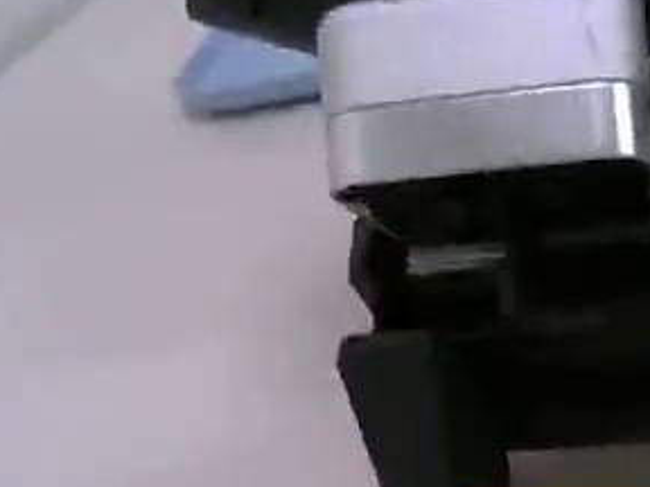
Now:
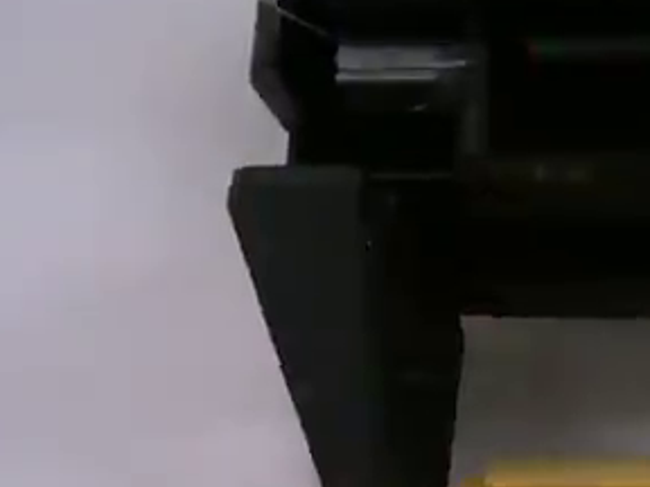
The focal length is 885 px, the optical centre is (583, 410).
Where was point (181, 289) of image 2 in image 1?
[297, 448]
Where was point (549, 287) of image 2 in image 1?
[590, 410]
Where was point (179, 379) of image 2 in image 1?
out of view
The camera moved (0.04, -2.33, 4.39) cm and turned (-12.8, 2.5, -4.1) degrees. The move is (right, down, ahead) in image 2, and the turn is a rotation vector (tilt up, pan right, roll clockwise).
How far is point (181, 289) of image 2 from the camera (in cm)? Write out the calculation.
In image 1: (297, 448)
Lens distortion: small
Without the rotation = (297, 448) rotated by (12.8, -2.5, 4.1) degrees = (253, 225)
Parallax in x = 253 - 181 = 72 px
Pixels from centre = 253 - 583 = -330 px
Depth = (focal length × move right - pixels from centre × move ahead) / parallax = (885 × 0.04 - (-330) × 4.39) / 72 = (35.4 - (-1448.7)) / 72 = 1484.1 / 72 = 20.6 cm
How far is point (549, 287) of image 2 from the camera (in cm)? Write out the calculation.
In image 1: (590, 410)
Lens distortion: small
Without the rotation = (590, 410) rotated by (12.8, -2.5, 4.1) degrees = (558, 208)
Parallax in y = 208 - 287 = -79 px
Pixels from centre = 208 - 410 = -202 px
Depth = (focal length × move down - pixels from centre × move ahead) / parallax = (885 × (-2.33) - (-202) × 4.39) / (-79) = (-2062.05 - (-886.78)) / (-79) = -1175.27 / (-79) = 14.9 cm
